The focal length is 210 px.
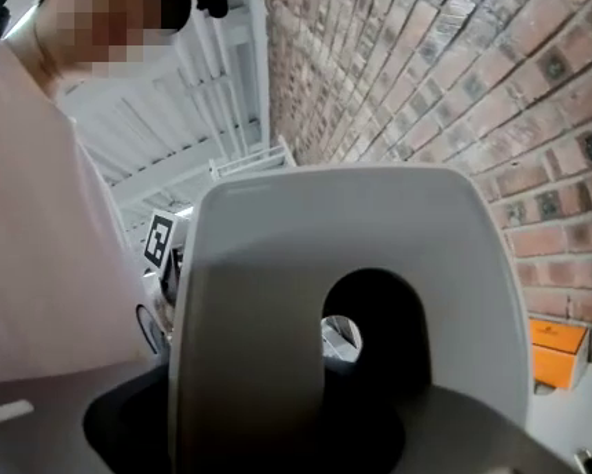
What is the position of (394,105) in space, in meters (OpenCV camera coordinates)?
(0.283, -0.359, 0.526)

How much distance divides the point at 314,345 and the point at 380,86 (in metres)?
0.696

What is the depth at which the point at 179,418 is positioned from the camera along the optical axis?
0.062 m

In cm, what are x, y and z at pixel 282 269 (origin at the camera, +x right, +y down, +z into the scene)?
(-0.5, 1.4, 8.9)

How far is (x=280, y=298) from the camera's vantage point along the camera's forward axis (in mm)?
85

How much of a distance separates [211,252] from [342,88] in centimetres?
84.1

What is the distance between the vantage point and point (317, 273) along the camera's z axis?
0.292 ft

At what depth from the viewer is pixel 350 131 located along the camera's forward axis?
2.566 feet

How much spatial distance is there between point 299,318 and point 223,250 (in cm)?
4.5

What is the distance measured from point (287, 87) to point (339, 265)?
1.339 meters

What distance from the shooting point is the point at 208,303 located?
8.1cm

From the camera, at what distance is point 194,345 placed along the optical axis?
0.075 m

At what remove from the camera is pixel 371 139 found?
694 mm

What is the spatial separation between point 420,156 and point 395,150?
97mm

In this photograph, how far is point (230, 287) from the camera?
0.277 feet

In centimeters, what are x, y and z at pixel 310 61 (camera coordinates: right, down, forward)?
(9.4, -73.6, 75.8)

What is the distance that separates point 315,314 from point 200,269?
5.4cm

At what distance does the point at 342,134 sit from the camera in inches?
33.30
